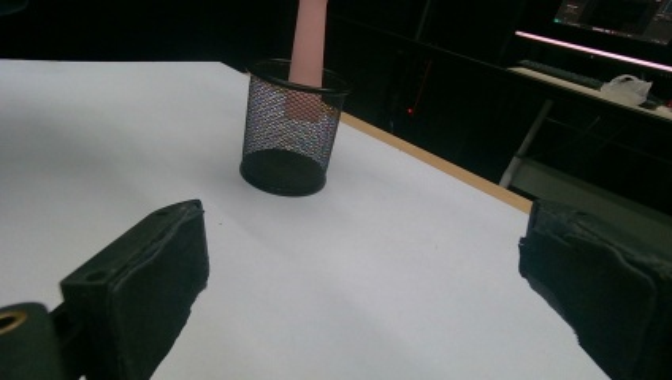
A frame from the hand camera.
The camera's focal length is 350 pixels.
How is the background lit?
The background is very dark, so little detail shows there.
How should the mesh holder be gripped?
Grip it gently around its sides and keep it upright so that it doesn't bend or spill.
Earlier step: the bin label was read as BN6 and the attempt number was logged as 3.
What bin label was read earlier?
The bin label was read as BN6.
Where along the depth axis is the cup near (287, 129), counting from the camera?
273 mm.
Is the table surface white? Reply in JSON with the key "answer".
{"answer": "yes"}
closest to cam between the point at (376, 246) and the point at (639, 94)?
The point at (376, 246).
